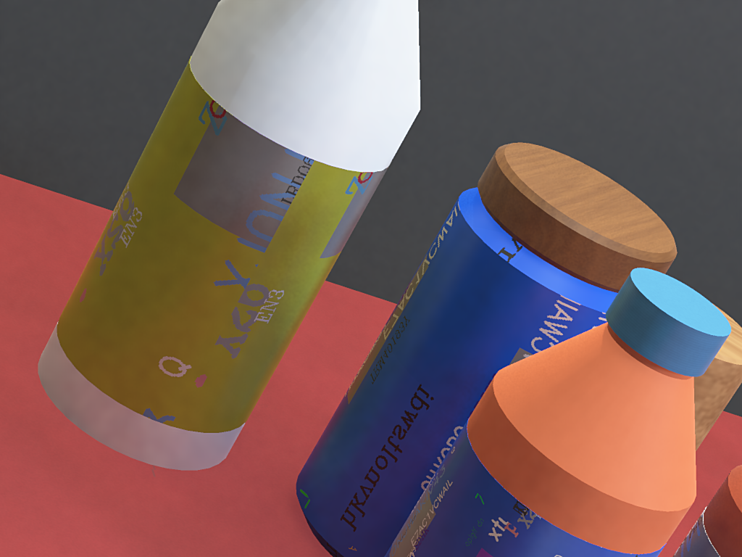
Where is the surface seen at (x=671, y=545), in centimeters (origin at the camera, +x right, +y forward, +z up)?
(11.3, 75.5, -10.0)

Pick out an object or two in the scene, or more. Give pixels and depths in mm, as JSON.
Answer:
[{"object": "jar", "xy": [469, 324], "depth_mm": 587}]

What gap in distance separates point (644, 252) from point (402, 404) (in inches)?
3.36

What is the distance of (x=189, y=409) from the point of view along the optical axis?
614mm

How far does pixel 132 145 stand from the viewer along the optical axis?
1.08 meters

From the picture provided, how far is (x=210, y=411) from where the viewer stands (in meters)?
0.62

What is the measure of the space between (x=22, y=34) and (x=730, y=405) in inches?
20.70

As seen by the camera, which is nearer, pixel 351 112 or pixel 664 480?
pixel 664 480

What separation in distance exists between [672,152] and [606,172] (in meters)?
0.04

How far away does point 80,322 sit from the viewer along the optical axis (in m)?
0.62

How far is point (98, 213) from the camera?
759mm

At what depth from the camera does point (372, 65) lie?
57.6 centimetres

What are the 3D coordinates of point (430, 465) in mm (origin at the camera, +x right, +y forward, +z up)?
(18, 601, -56)

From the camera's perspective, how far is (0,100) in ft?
3.43

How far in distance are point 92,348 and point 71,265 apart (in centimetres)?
10.3

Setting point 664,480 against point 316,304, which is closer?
point 664,480

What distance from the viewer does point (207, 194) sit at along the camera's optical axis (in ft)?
1.92
